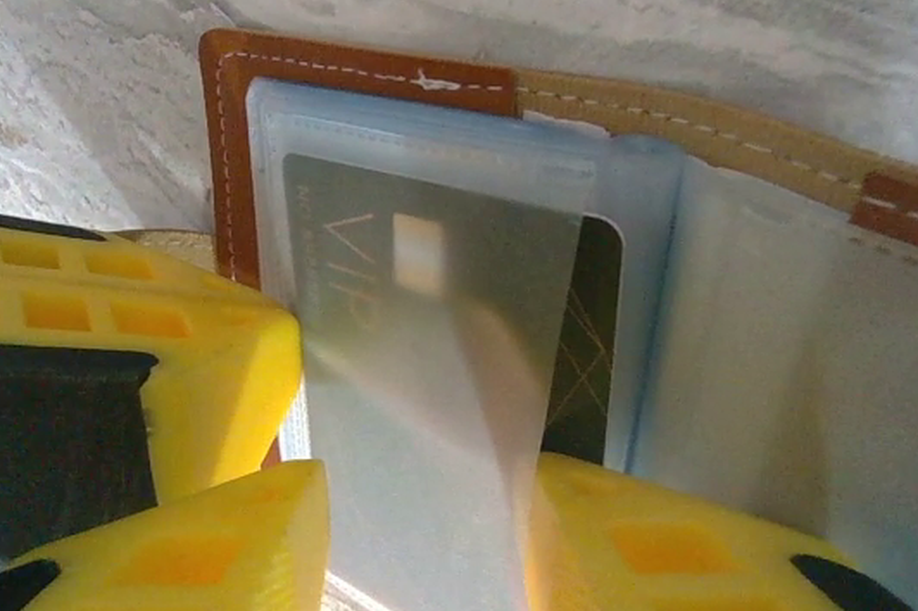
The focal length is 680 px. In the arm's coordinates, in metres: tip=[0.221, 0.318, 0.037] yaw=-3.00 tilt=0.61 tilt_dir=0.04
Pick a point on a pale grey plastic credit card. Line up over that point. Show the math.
Pale grey plastic credit card: pixel (414, 335)
Where the gripper would land: (464, 444)
Error right in the image ≈ -0.009 m
Error up in the image ≈ 0.017 m
Image right, in the arm's axes = (cos(yaw), sin(yaw)) = (cos(-3.00), sin(-3.00)) = (-0.990, -0.141)
Image up, in the arm's axes = (-sin(yaw), cos(yaw)) = (0.141, -0.990)
Move = error right × image right + error up × image up = -0.009 × (-0.990, -0.141) + 0.017 × (0.141, -0.990) = (0.011, -0.016) m
New position = tip + move = (0.221, 0.318) + (0.011, -0.016) = (0.232, 0.302) m
Distance to move = √(0.011² + (-0.016)²) = 0.019 m
Lined up already (within 0.02 m)? 0.019 < 0.02, so yes
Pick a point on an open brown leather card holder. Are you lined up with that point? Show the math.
Open brown leather card holder: pixel (363, 68)
Where the gripper would land: (464, 444)
Error right in the image ≈ -0.022 m
Error up in the image ≈ 0.054 m
Image right, in the arm's axes = (cos(yaw), sin(yaw)) = (cos(-3.00), sin(-3.00)) = (-0.990, -0.141)
Image up, in the arm's axes = (-sin(yaw), cos(yaw)) = (0.141, -0.990)
Move = error right × image right + error up × image up = -0.022 × (-0.990, -0.141) + 0.054 × (0.141, -0.990) = (0.029, -0.050) m
New position = tip + move = (0.221, 0.318) + (0.029, -0.050) = (0.250, 0.268) m
Distance to move = √(0.029² + (-0.050)²) = 0.058 m
Lined up (within 0.02 m)? 0.058 ≥ 0.02, so no
